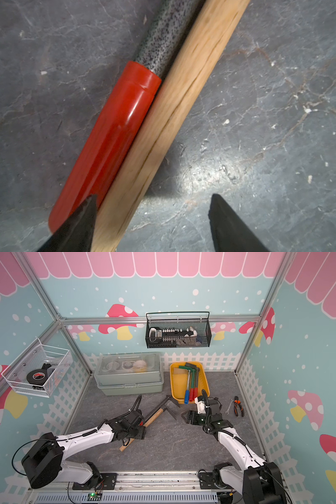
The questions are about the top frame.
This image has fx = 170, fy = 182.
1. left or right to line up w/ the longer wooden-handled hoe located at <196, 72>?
right
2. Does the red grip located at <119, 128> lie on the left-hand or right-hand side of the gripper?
left
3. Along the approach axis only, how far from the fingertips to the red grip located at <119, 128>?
roughly 2.2 centimetres
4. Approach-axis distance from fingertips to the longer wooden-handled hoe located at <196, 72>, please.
roughly 4.2 centimetres
